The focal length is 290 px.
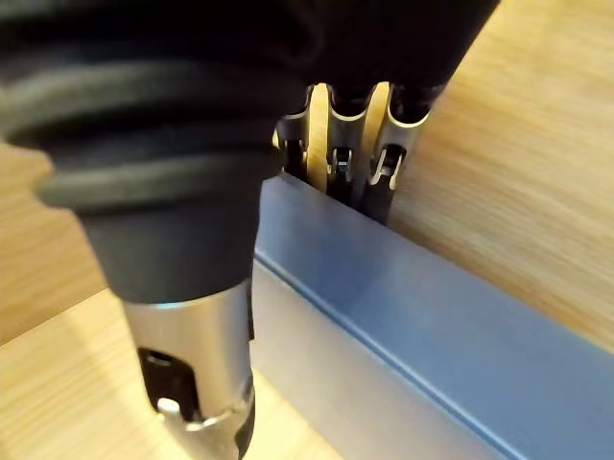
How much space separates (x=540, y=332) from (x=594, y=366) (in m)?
0.017

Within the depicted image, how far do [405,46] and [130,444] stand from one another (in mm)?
333

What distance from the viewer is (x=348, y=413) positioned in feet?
0.496

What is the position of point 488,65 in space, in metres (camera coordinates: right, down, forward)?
(0.066, -0.061, 0.098)

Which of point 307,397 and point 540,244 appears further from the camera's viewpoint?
point 307,397

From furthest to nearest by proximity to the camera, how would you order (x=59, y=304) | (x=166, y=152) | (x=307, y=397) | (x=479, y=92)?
(x=59, y=304) > (x=307, y=397) > (x=479, y=92) > (x=166, y=152)

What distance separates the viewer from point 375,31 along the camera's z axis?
0.191 feet

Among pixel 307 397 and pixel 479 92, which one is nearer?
pixel 479 92

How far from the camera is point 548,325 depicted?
10.6cm

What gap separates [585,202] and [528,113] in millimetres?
38

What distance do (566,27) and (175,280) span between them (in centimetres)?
12.8

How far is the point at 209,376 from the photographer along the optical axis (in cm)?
6.1

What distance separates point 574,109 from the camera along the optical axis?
90mm

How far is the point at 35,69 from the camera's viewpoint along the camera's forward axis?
0.133ft

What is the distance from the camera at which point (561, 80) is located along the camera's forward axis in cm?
8.9

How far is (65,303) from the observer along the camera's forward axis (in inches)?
12.47

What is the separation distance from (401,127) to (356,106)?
20 millimetres

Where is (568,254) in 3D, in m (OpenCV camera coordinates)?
(0.105, 0.005, 0.111)

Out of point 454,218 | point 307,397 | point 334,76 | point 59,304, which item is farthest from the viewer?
point 59,304

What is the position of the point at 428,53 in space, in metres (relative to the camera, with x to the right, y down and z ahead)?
(0.032, -0.047, 0.071)

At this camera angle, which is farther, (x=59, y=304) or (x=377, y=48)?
(x=59, y=304)

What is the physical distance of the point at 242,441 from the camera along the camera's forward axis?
74mm

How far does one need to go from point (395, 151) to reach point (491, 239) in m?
0.059
